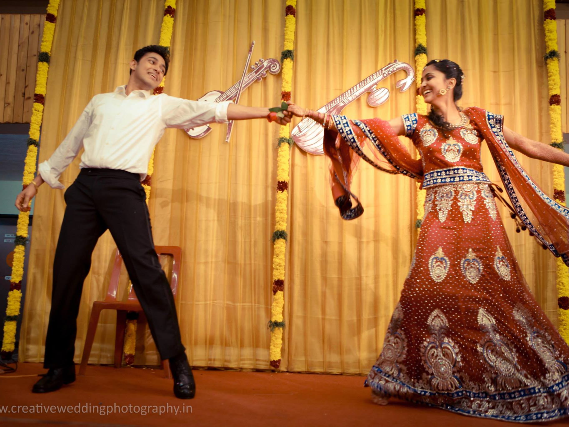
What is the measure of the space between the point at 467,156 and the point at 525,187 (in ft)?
1.17

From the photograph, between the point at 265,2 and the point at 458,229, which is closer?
the point at 458,229

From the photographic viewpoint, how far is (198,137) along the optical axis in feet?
12.4

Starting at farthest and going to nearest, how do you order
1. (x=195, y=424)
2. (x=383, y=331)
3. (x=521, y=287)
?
(x=383, y=331), (x=521, y=287), (x=195, y=424)

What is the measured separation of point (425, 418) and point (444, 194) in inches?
43.1

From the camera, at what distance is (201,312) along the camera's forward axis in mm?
3587

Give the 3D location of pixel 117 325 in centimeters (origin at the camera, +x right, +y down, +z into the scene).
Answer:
(-121, 81, 350)

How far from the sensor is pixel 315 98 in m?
3.78

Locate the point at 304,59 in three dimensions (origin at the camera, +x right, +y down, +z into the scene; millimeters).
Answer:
(158, -1229, 3832)

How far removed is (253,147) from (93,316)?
167cm

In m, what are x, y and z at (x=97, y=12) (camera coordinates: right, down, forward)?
(-1.57, -1.69, 4.05)

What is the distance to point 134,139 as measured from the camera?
2531mm

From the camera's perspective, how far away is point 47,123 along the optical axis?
3.89 meters

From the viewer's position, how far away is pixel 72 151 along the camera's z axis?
2.73 m

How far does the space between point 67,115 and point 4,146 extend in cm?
331

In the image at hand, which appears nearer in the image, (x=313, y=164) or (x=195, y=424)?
(x=195, y=424)

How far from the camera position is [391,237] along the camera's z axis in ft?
11.8

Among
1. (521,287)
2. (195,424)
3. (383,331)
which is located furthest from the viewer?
(383,331)

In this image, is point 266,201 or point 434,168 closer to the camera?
point 434,168

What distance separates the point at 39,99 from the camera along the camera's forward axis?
3899mm

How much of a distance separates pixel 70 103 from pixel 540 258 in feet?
12.6

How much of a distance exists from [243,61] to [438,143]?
6.36ft

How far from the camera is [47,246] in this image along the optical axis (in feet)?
12.3
